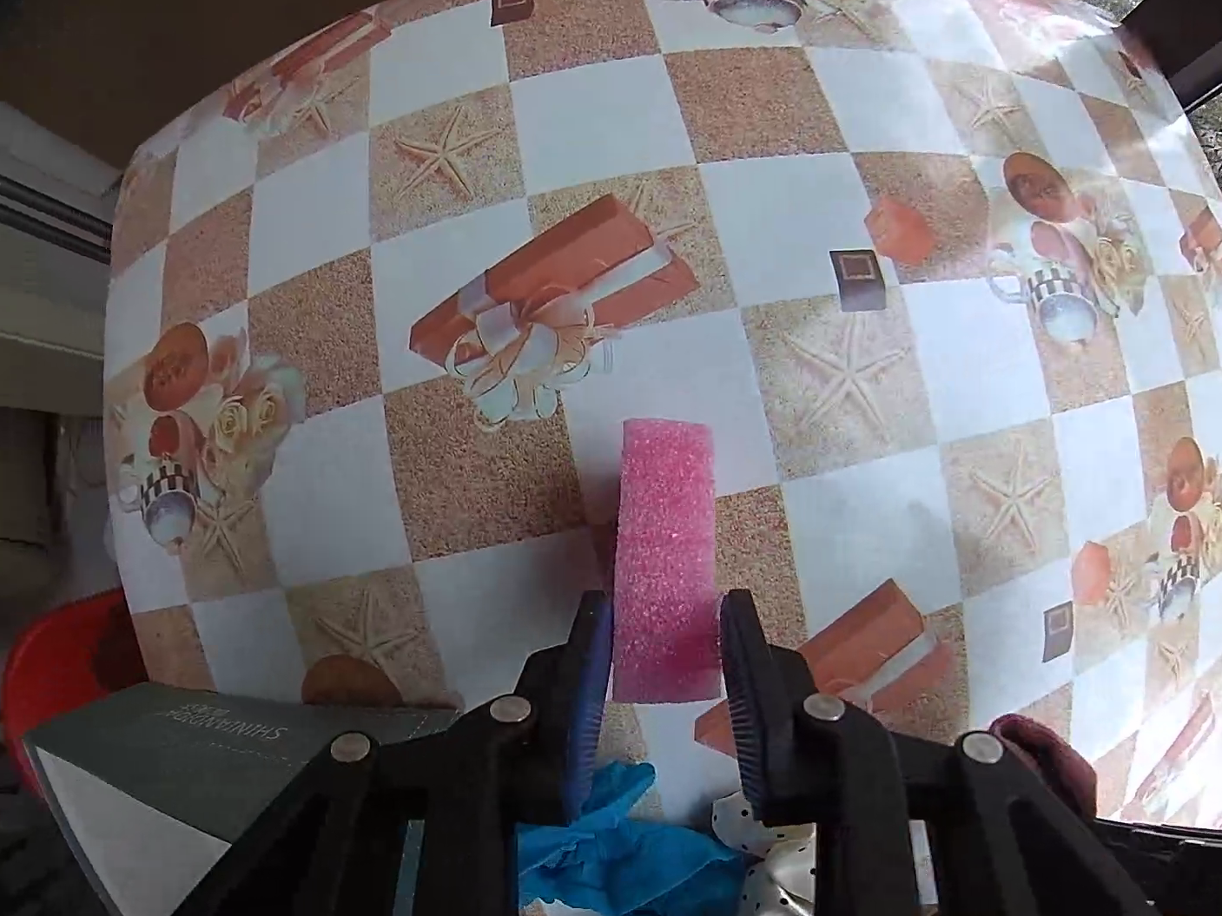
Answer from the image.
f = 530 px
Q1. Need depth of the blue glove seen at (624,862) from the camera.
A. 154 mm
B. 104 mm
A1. A

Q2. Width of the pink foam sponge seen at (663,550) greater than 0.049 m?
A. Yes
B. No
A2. B

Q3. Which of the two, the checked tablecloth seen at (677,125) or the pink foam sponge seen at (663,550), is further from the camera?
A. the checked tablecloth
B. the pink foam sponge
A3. A

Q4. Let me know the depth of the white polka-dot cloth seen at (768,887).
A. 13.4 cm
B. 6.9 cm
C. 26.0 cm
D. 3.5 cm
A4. A

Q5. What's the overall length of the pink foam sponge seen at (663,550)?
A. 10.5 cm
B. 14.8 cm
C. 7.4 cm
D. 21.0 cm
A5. C

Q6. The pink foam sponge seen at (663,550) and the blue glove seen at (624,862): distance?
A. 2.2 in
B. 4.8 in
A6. B

